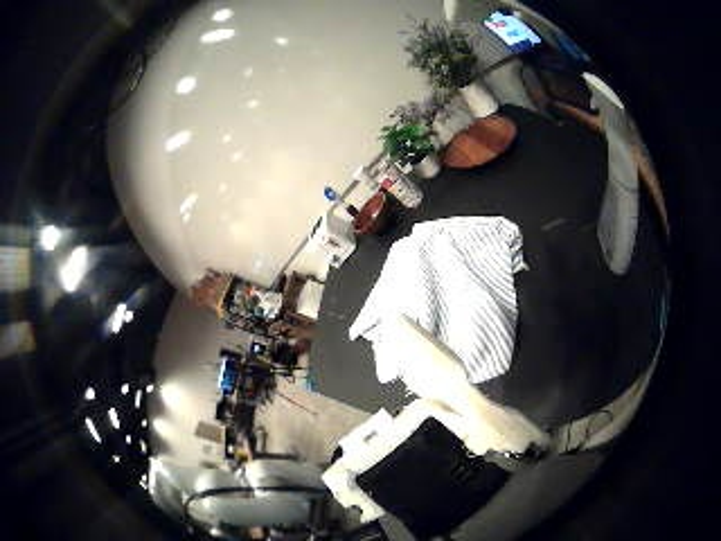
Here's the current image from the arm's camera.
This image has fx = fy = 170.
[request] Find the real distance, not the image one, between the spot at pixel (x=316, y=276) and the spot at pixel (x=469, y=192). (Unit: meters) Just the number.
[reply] 1.500
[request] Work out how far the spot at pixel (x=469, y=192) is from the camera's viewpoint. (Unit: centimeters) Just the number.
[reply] 38.9
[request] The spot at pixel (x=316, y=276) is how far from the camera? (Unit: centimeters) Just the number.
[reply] 167.2
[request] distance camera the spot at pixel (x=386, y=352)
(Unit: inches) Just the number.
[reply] 14.3
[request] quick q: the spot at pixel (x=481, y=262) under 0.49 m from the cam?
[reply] Yes.
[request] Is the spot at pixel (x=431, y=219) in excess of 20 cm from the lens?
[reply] Yes.
